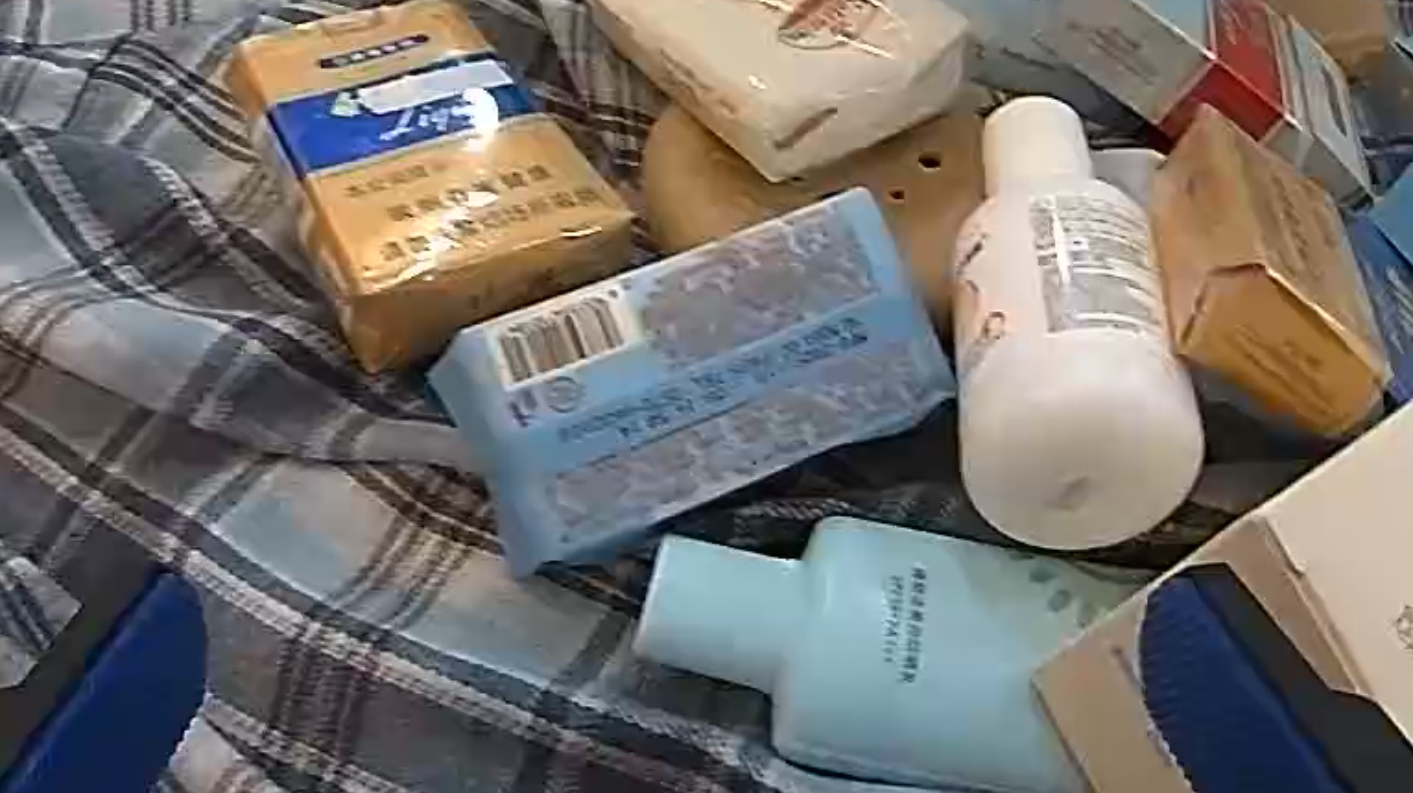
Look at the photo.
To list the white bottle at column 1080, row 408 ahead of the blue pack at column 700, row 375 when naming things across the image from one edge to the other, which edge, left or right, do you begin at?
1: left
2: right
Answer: 2
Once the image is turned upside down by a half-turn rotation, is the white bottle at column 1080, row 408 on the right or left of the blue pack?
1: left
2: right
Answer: 1
